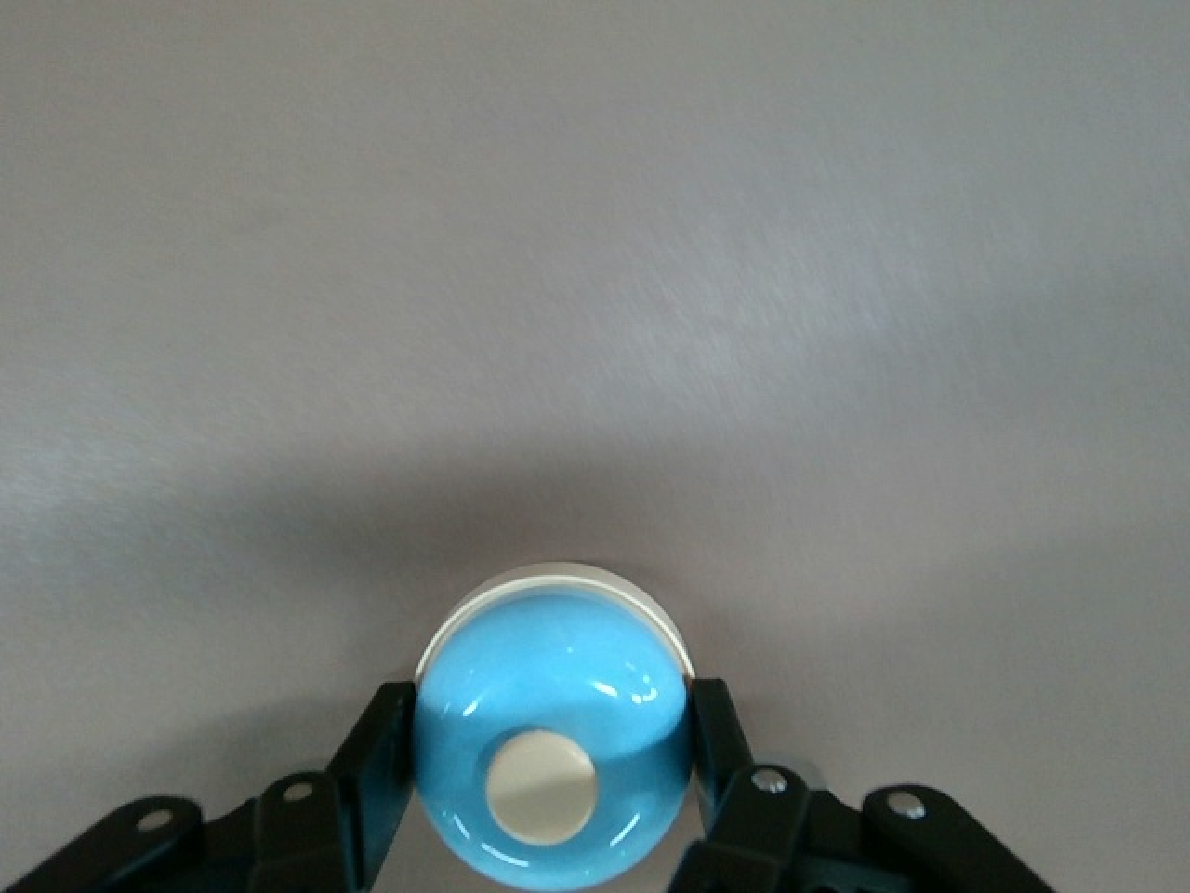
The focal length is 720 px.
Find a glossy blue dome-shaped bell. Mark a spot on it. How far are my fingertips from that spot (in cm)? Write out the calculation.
Where the fingertips would meet: pixel (551, 711), depth ≈ 16.4 cm
Glossy blue dome-shaped bell: pixel (551, 726), depth ≈ 12.9 cm
Ahead = object depth - fingertip depth = 12.9 - 16.4 = -3.5 cm
Right of the fingertips ≈ 0.2 cm
Down from the fingertips ≈ -1.0 cm
Total distance = √(ahead² + right² + down²) = √((-3.5)² + 0.2² + (-1.0)²) = 3.6 cm
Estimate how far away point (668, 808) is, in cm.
13.7
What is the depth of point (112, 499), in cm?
16.2
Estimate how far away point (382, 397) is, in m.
0.162
